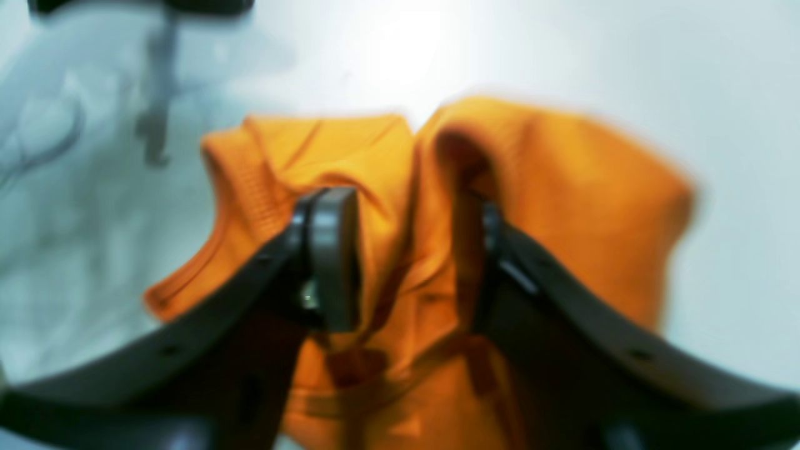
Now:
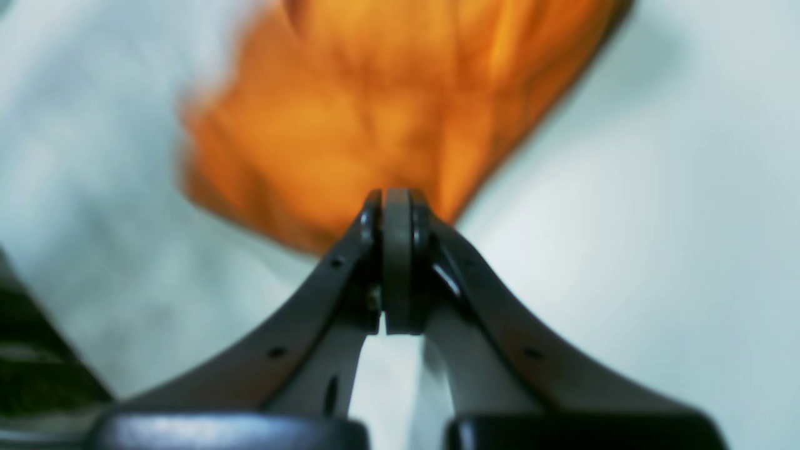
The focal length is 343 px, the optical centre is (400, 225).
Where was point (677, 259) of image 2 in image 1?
out of view
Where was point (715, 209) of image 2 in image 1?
out of view
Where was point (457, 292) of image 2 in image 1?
on the gripper
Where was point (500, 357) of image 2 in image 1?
on the gripper
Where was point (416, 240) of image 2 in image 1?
on the gripper
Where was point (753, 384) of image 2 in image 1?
out of view
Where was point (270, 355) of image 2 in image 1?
on the gripper
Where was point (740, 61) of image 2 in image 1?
out of view
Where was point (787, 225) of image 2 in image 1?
out of view
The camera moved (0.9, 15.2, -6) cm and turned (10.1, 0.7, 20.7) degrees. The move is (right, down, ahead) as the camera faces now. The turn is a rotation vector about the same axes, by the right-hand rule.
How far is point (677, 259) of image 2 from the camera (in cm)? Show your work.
Match in image 1: out of view, so can't triangulate
Depth by eye ≈ 16.5 cm
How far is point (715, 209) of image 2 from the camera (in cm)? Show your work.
Match in image 1: out of view, so can't triangulate
Depth by eye ≈ 16.9 cm
